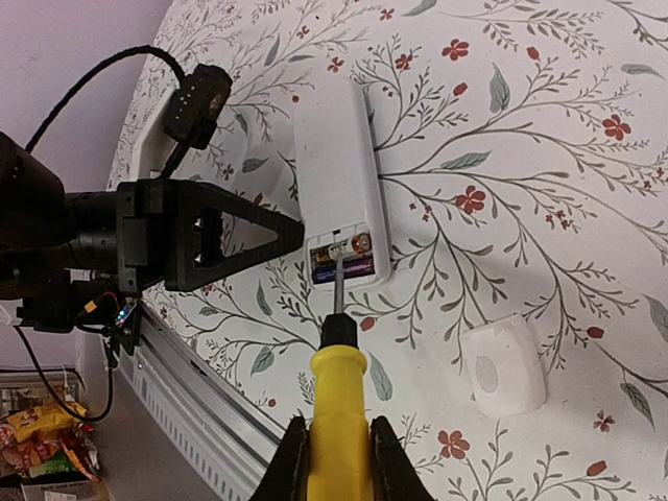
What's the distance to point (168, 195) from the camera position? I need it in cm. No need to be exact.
18 centimetres

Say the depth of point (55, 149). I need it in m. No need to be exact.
0.47 metres

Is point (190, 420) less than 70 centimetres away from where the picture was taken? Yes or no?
yes

